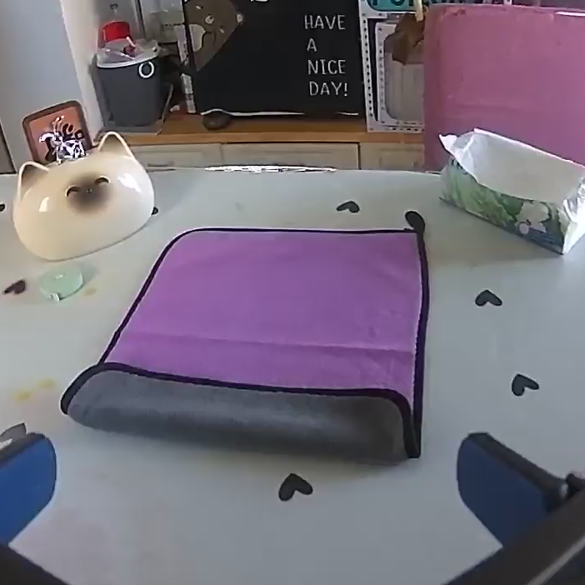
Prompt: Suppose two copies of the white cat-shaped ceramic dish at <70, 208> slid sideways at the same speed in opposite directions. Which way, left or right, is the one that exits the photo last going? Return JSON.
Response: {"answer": "right"}

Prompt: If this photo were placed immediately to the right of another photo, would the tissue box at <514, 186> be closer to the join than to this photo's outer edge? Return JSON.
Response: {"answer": "no"}

